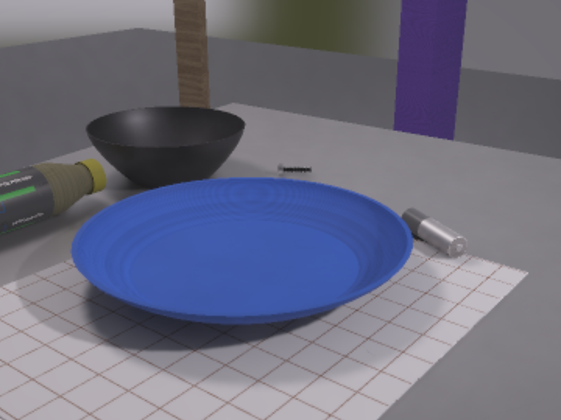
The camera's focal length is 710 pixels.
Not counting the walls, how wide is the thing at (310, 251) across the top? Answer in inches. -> 9.0 inches.
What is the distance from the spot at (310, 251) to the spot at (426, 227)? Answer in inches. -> 3.7 inches.
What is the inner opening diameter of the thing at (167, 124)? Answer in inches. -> 5.8 inches.
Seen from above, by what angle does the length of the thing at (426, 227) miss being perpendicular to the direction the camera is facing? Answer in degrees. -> 65°.
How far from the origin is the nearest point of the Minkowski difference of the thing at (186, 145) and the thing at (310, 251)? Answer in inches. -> 1.5 inches.
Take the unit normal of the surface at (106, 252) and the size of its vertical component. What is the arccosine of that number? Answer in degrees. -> 35°.
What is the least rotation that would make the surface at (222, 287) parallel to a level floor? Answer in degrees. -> 0°.
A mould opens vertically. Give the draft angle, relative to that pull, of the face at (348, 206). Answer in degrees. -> 50°.
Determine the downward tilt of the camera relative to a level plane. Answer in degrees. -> 22°.
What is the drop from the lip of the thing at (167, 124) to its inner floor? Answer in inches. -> 1.9 inches.
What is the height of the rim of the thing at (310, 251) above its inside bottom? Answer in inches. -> 1.0 inches.
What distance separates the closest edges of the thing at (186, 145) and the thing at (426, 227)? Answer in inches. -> 7.1 inches.
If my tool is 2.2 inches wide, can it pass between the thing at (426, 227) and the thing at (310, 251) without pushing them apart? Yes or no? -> No.
